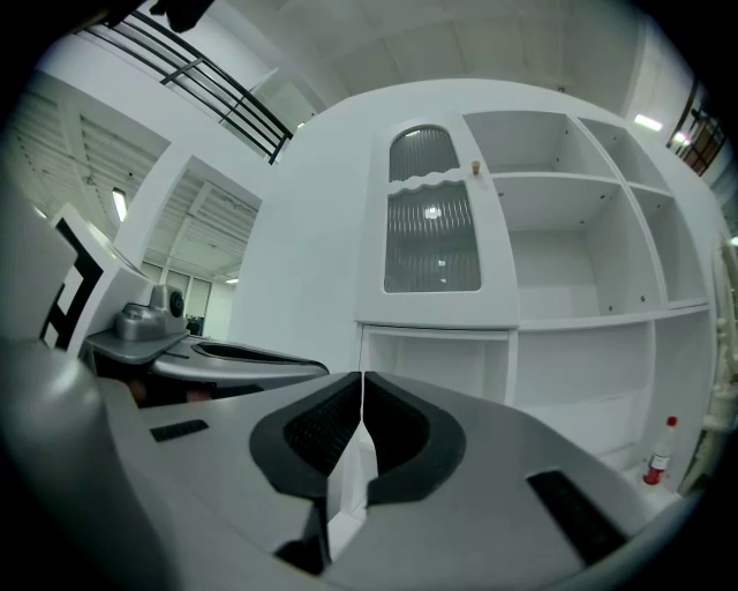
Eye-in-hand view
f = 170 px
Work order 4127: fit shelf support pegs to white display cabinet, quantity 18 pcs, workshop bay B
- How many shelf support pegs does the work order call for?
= 18 pcs
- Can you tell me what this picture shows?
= A fisheye view over a grey and black robot gripper facing a white cabinet with open shelves in a bright indoor space.
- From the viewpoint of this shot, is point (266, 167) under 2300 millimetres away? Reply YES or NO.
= YES
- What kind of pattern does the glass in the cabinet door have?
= Vertical ribbed lines
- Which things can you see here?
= A robot gripper, a white cabinet with shelves and a glass-paned door, a bottle with a red cap, a black railing and ceiling lights.
